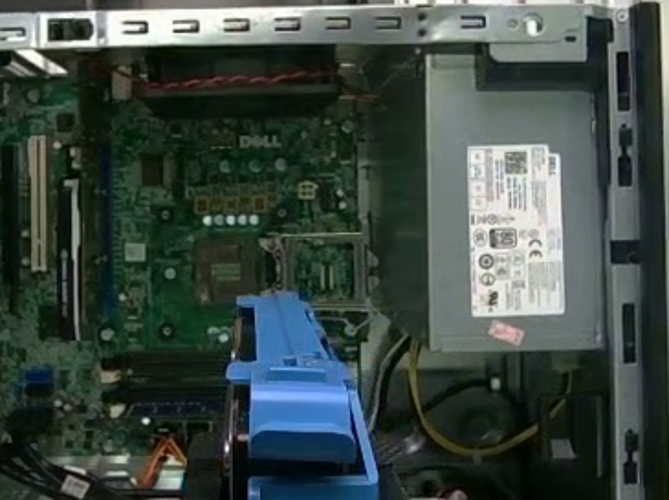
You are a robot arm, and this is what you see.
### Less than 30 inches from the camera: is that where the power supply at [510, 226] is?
Yes.

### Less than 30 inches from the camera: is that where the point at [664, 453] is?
Yes.

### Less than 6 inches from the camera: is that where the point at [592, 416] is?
No.

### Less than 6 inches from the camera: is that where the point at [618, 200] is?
No.

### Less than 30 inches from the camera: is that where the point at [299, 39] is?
Yes.

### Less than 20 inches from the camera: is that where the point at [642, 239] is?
Yes.

